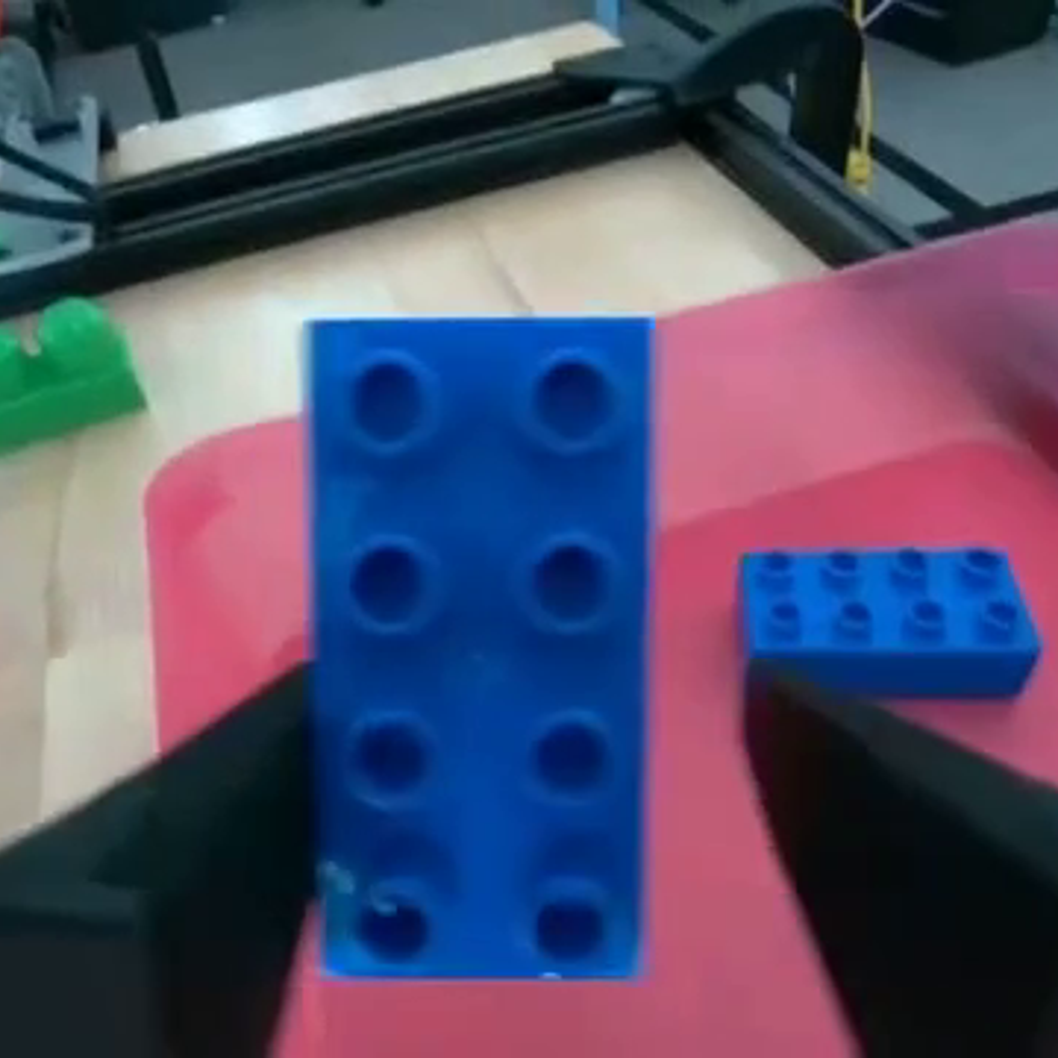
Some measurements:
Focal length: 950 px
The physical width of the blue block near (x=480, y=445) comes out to 3.0 cm.
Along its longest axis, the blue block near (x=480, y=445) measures 6.0 cm.
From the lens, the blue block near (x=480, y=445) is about 8.4 cm away.
